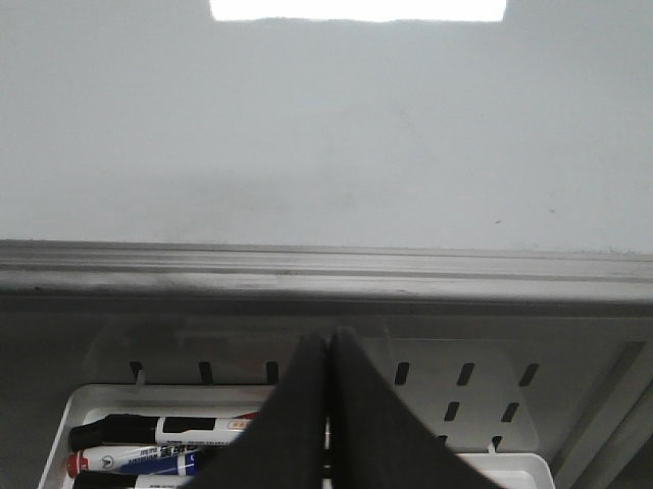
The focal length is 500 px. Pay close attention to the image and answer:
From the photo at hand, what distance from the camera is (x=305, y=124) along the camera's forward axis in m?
0.20

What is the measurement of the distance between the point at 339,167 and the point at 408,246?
41 millimetres

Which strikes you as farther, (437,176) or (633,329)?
(633,329)

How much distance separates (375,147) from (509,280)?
0.235 feet

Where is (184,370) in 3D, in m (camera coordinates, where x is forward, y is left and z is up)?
(0.306, 0.089, -0.083)

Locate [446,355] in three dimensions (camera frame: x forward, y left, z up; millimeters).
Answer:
(286, -66, -69)

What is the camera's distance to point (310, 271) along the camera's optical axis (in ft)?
0.61

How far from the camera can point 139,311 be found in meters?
0.19

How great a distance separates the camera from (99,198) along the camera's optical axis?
0.640 ft

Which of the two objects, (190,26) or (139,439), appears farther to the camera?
(139,439)

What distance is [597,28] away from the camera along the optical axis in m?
0.20

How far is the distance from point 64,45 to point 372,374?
181 millimetres

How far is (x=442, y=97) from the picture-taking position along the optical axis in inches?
7.70

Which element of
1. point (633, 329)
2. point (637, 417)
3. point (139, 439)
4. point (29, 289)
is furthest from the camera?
point (637, 417)

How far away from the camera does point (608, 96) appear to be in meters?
0.20

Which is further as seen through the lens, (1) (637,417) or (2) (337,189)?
(1) (637,417)

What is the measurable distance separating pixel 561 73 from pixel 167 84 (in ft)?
0.50

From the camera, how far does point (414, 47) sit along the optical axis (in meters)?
0.20

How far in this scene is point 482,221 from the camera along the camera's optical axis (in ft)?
0.63

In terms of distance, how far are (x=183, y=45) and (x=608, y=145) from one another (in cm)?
16.9

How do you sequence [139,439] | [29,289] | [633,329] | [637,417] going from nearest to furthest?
1. [29,289]
2. [633,329]
3. [139,439]
4. [637,417]

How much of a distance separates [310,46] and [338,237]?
0.248 feet

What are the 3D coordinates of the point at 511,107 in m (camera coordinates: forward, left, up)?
(0.195, -0.070, 0.049)
